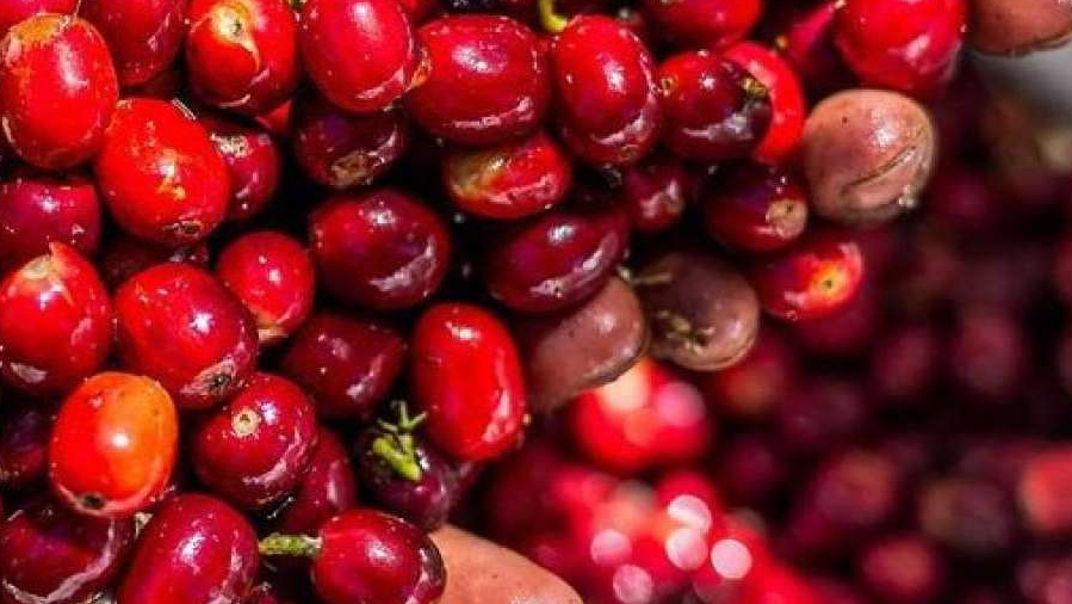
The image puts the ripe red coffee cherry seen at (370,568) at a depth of 0.28m.
